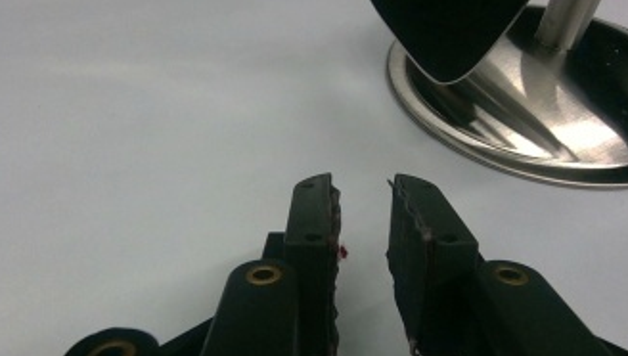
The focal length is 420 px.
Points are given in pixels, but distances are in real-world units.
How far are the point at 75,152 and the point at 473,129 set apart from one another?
15.9cm

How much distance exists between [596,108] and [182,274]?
176mm

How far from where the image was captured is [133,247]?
13.4 cm

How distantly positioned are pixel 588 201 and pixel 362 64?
116 millimetres

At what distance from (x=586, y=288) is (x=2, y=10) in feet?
1.076

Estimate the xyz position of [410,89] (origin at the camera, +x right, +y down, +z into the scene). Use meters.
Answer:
(0.043, -0.040, 0.186)

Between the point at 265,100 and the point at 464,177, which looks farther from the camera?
the point at 265,100

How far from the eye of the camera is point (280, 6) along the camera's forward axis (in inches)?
9.97

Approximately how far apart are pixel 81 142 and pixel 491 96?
171 millimetres

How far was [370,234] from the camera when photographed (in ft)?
0.446

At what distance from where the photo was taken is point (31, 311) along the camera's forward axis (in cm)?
11.9

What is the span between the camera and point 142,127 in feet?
0.579

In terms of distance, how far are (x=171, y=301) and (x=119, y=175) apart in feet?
0.199

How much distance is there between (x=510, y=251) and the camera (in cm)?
13.0

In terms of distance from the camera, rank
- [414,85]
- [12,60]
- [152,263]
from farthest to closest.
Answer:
1. [12,60]
2. [414,85]
3. [152,263]

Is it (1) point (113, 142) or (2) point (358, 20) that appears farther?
(2) point (358, 20)

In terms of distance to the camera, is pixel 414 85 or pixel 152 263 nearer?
pixel 152 263

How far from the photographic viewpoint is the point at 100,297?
122 millimetres

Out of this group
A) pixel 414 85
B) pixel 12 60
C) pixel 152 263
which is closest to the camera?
pixel 152 263

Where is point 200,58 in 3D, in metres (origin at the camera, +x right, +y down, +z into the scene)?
(-0.058, -0.060, 0.213)

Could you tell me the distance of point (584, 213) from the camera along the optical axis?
5.51 inches

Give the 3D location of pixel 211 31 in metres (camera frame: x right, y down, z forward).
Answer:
(-0.056, -0.081, 0.233)

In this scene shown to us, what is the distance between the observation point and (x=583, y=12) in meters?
0.172
